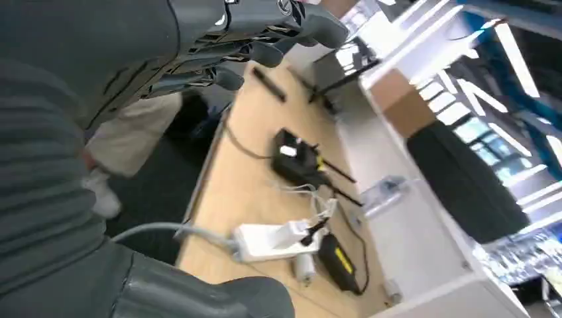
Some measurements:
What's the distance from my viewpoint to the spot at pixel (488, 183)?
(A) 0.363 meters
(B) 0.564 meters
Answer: B
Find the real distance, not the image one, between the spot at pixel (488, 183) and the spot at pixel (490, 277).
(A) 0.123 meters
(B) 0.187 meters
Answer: B
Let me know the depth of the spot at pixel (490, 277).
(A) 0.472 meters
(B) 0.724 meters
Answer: A
